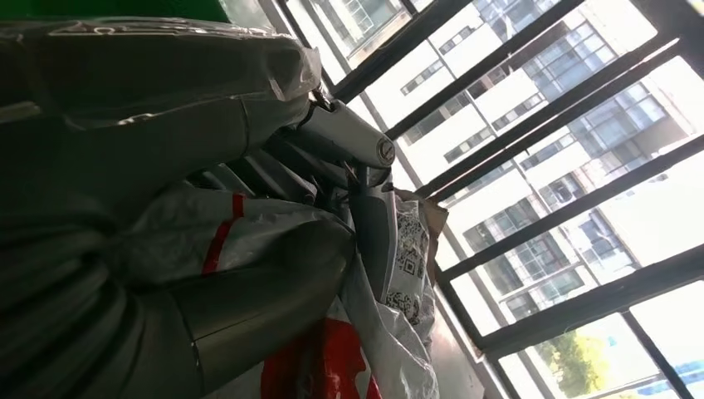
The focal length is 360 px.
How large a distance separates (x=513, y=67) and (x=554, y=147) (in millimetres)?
563

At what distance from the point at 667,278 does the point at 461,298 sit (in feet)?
3.798

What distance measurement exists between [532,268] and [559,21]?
1508 mm

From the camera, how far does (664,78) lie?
1880 mm

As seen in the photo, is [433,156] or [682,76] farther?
[433,156]

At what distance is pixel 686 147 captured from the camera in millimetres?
1855

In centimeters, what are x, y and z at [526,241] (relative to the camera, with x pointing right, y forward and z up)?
(110.9, 228.5, -24.7)

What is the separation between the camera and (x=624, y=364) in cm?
209.5

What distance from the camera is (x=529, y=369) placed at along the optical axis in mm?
2364

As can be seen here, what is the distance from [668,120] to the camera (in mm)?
1883

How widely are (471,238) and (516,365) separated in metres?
0.903

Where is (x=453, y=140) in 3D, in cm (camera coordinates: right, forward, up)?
(68.5, 245.5, 42.5)

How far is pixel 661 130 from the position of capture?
1.901 metres

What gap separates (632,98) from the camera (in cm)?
195.6

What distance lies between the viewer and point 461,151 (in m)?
2.434
